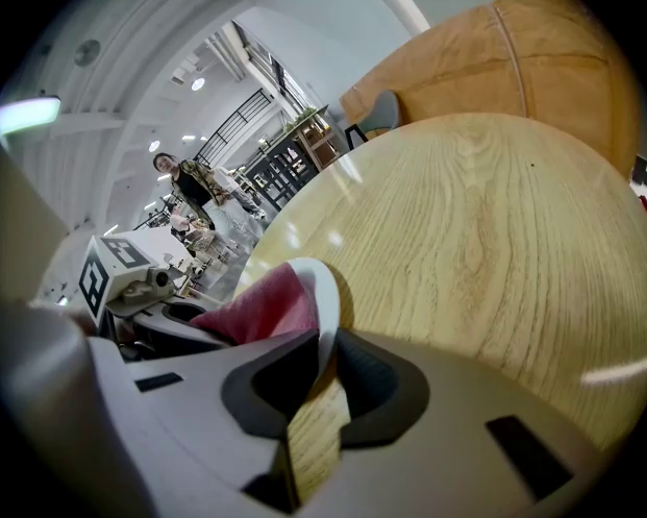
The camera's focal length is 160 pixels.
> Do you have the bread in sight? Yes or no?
No.
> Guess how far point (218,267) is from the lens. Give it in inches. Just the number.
110.2
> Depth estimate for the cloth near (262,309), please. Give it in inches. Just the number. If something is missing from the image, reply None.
5.7
